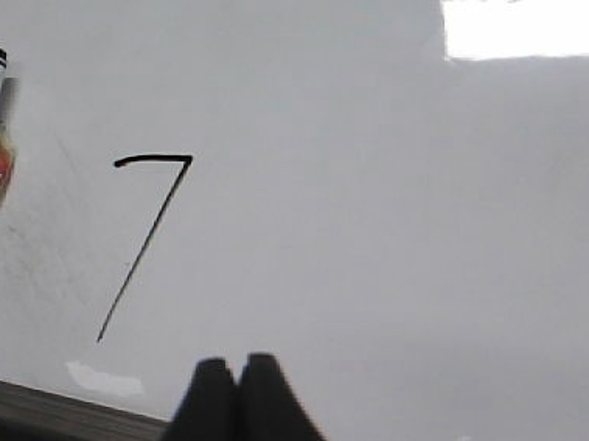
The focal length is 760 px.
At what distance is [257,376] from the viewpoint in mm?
105

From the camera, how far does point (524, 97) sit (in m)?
0.332

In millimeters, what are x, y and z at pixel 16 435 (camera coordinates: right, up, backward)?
(-140, -108, -377)

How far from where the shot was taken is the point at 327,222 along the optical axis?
346 mm

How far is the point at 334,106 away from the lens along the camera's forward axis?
1.180 feet

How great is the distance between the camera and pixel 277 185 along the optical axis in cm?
35.9

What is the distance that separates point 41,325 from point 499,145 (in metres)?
0.238

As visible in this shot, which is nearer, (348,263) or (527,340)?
(527,340)

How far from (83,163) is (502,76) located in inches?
8.45

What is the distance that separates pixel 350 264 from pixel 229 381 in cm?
23.6

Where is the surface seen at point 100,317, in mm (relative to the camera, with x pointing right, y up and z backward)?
(-96, -48, -372)

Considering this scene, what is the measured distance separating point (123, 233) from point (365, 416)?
150mm

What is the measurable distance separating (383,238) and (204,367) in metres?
0.235

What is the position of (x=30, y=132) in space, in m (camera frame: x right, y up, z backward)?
(-0.148, 0.049, -0.418)

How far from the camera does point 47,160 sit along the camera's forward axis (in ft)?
1.340

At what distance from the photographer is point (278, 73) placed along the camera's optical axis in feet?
1.228

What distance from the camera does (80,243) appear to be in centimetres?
38.7

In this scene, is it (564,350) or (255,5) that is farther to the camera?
(255,5)

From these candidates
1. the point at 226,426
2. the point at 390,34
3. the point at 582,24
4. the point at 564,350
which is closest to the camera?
the point at 226,426

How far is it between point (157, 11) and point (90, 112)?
0.066m

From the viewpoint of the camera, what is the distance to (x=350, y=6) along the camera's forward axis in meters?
0.371

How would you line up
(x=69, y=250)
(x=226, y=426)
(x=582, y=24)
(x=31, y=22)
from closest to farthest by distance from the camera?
1. (x=226, y=426)
2. (x=582, y=24)
3. (x=69, y=250)
4. (x=31, y=22)

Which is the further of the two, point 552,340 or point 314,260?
point 314,260
